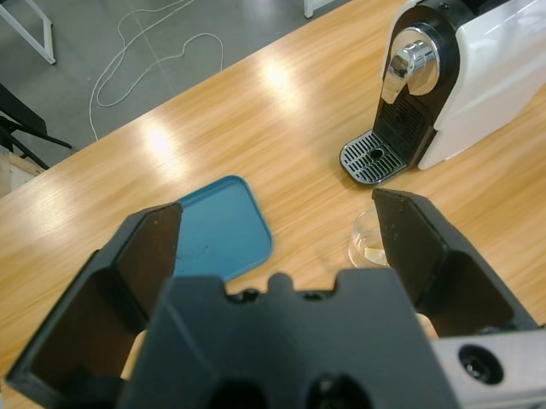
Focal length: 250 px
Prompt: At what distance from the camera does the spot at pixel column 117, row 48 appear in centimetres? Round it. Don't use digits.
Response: one hundred ninety-four centimetres

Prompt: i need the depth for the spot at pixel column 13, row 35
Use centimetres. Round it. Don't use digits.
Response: two hundred forty centimetres

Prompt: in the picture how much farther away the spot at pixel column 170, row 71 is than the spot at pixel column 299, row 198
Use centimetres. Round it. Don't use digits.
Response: one hundred thirty-two centimetres

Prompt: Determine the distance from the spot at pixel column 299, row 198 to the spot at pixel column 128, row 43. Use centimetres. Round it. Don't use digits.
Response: two hundred thirty-five centimetres

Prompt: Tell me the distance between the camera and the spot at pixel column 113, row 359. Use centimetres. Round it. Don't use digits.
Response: seven centimetres

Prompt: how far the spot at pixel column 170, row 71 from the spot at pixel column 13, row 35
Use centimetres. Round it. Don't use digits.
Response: two hundred twenty-seven centimetres

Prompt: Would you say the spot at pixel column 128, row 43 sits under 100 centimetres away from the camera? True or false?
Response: false

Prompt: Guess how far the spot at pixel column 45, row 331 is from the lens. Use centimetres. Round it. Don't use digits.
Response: five centimetres

